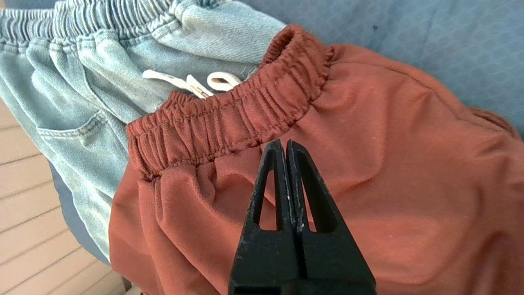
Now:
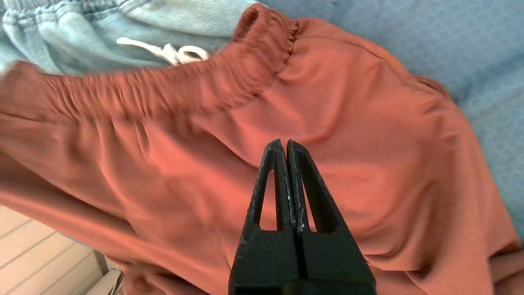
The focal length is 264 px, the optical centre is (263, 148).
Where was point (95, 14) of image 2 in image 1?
[130, 41]
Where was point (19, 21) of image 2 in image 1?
[63, 48]
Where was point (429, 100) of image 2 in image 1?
[491, 137]
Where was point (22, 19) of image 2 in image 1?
[66, 46]
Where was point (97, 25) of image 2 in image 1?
[131, 50]
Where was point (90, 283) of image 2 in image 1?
out of view
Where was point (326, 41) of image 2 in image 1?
[364, 68]
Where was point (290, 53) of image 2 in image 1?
[325, 79]
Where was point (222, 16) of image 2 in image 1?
[252, 42]
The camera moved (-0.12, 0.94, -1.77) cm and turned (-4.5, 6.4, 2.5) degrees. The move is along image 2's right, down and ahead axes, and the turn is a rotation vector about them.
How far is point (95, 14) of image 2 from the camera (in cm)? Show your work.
Match in image 1: (130, 41)
Lens distortion: small
Corrected for the turn = (130, 41) rotated by (4.5, -6.4, -2.5) degrees = (79, 15)
Shift in x = 79 - 95 = -16 px
Pixels from centre = 79 - 263 = -184 px
Depth = (focal length * move right - pixels from centre * move ahead) / shift = (264 * (-0.12) - (-184) * (-1.77)) / (-16) = (-31.68 - 325.68) / (-16) = -357.36 / (-16) = 22.3 cm
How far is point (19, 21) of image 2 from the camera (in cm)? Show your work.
Match in image 1: (63, 48)
Lens distortion: small
Corrected for the turn = (63, 48) rotated by (4.5, -6.4, -2.5) degrees = (-2, 23)
Shift in x = -2 - 19 = -21 px
Pixels from centre = -2 - 263 = -265 px
Depth = (focal length * move right - pixels from centre * move ahead) / shift = (264 * (-0.12) - (-265) * (-1.77)) / (-21) = (-31.68 - 469.05) / (-21) = -500.73 / (-21) = 23.8 cm
